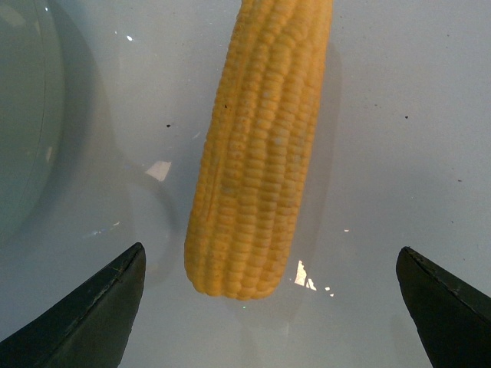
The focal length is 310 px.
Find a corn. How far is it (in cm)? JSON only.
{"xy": [259, 137], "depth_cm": 12.2}
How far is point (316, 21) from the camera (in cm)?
12.0
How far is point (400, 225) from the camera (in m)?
0.16
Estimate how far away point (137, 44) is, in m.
0.19
